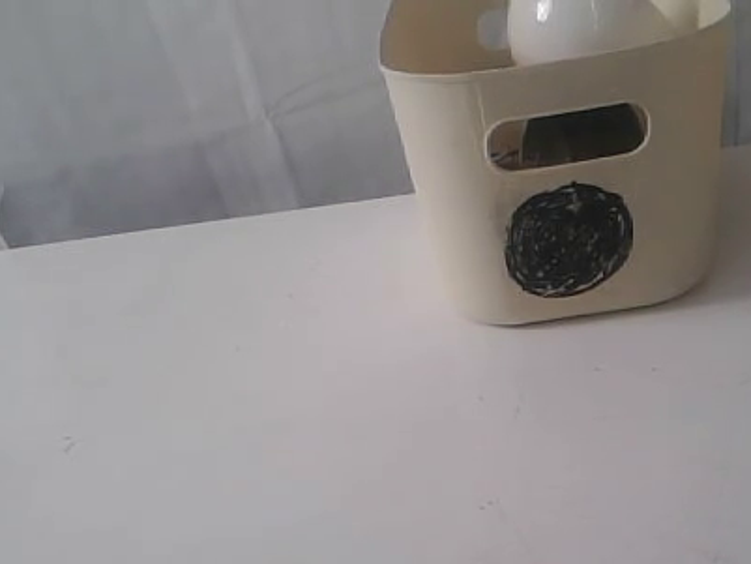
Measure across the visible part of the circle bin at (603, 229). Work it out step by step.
True size ~ 15.9 cm
Opposite edges: (409, 162), (720, 162)
Size in pixels = 720 - 409 = 311 px
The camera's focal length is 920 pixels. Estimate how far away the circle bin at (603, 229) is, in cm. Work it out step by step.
Distance from the camera = focal length * true size / size in pixels = 920 * 15.9 / 311 = 47.0 cm
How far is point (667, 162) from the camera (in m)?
0.452
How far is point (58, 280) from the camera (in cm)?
67.2
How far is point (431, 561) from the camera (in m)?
0.371
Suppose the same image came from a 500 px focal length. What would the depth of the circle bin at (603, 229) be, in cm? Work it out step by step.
Distance from the camera = focal length * true size / size in pixels = 500 * 15.9 / 311 = 25.6 cm
